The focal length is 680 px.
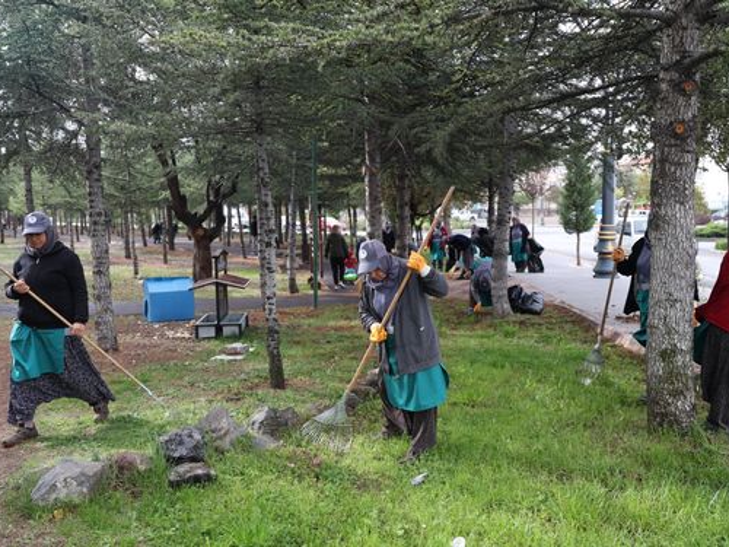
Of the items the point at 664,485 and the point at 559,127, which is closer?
the point at 664,485

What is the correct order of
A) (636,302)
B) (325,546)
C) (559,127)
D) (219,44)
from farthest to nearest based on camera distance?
(559,127) → (636,302) → (219,44) → (325,546)

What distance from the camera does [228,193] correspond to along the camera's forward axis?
1746 cm

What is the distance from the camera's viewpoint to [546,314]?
1227 cm

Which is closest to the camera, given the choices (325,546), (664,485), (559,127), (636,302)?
(325,546)

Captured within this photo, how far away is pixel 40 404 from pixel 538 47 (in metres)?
6.18

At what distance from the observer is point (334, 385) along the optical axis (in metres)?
7.16

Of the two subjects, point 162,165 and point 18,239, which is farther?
point 18,239

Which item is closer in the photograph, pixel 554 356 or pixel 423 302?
pixel 423 302

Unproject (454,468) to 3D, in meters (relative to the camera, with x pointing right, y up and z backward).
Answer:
(0.61, -1.33, -4.62)

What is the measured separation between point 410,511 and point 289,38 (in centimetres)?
347

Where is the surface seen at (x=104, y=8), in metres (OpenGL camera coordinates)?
(-3.01, 3.07, -7.93)

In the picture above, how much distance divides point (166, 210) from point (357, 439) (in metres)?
27.3

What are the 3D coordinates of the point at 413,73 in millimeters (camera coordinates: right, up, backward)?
(636, 2595, -8808)

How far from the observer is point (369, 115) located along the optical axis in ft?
27.7

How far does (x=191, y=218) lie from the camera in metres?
17.2

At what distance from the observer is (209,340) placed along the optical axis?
10.7 m

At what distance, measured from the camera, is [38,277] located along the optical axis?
5655mm

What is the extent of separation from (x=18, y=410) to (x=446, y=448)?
11.4 feet

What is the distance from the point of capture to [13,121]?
9651 millimetres

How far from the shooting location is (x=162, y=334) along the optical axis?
11.6 metres

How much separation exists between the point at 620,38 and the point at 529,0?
1.57 m

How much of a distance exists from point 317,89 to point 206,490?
409 centimetres
